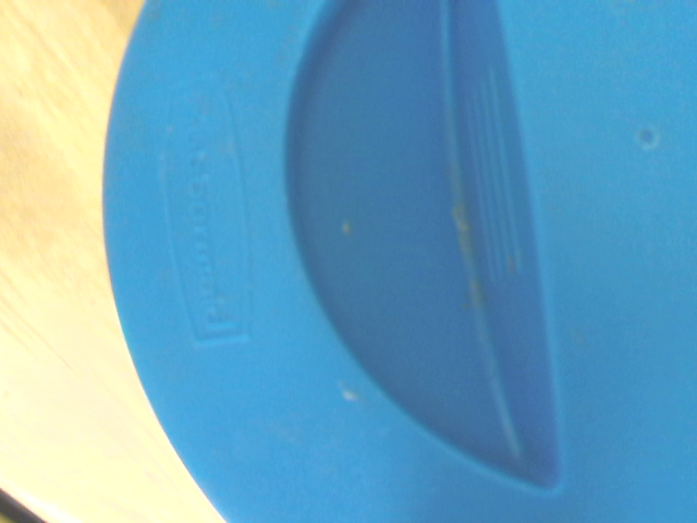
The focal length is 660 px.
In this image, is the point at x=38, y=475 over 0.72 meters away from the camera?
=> no
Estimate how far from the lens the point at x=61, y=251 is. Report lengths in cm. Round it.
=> 32
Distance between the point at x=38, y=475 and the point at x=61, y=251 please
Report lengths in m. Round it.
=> 0.15
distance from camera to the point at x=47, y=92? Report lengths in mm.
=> 286
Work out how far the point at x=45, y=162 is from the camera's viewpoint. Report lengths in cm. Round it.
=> 30
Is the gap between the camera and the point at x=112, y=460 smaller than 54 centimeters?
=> yes
